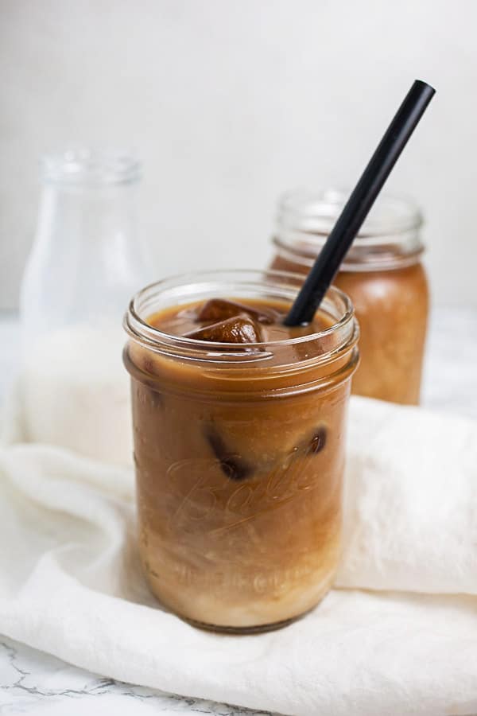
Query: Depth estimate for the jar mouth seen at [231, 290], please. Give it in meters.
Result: About 0.511 meters.
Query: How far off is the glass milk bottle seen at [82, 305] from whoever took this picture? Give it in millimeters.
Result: About 588 millimeters.
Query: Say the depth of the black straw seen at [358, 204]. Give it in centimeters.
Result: About 45.1 centimeters.
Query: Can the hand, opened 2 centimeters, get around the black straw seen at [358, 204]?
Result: Yes.
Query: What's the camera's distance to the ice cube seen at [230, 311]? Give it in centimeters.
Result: About 46.8 centimeters.
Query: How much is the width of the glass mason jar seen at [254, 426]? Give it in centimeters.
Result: About 7.1 centimeters.
